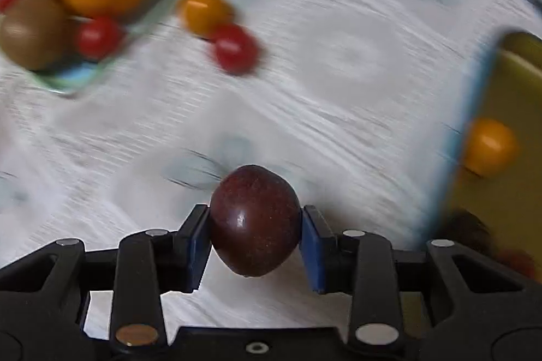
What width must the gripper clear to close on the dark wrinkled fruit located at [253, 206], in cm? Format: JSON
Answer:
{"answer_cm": 3.5}
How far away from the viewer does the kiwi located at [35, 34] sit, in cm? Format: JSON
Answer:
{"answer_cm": 25.1}
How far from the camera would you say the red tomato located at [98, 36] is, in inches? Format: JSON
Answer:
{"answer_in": 10.6}
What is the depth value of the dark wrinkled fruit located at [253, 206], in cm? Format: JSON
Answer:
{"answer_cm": 13.6}
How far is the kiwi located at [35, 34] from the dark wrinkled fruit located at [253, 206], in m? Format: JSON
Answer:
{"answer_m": 0.213}
